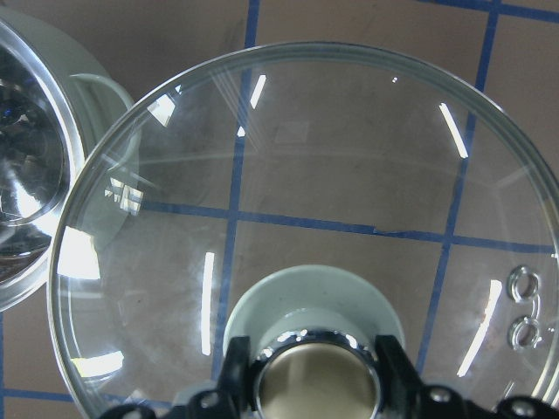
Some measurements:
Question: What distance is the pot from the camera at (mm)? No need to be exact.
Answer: 373

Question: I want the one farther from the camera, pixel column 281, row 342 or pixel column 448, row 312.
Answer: pixel column 448, row 312

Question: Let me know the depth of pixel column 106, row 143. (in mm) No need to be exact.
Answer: 189

